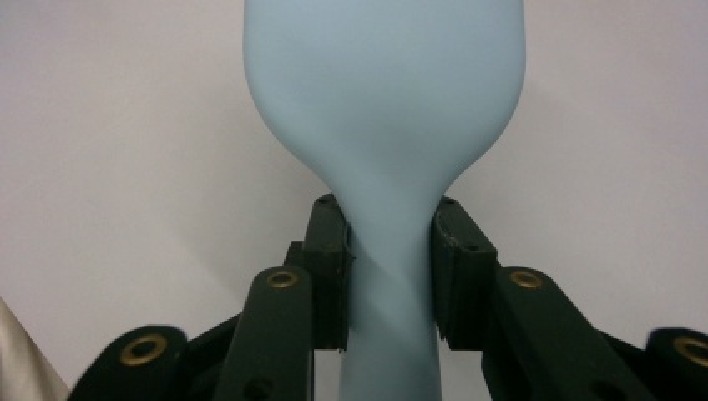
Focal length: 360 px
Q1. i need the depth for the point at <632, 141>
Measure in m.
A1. 0.186m

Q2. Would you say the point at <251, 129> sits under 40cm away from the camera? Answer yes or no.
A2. yes

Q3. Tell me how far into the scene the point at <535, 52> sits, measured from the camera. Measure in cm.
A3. 20.7cm

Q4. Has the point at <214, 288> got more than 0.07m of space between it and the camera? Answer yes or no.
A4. yes

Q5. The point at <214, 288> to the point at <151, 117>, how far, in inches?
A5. 3.8in

